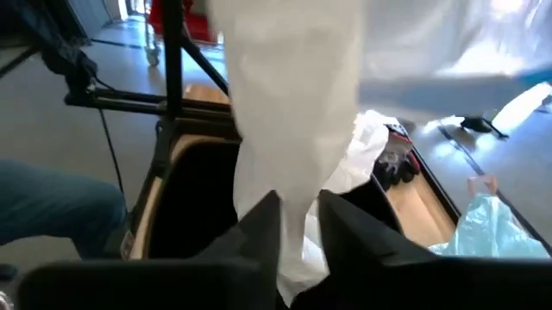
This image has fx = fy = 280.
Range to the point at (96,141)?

161.3 cm

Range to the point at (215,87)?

94.0 cm

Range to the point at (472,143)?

259.8 cm

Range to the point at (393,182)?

75.0 cm

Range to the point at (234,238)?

6.6 cm

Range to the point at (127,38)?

264.6 cm

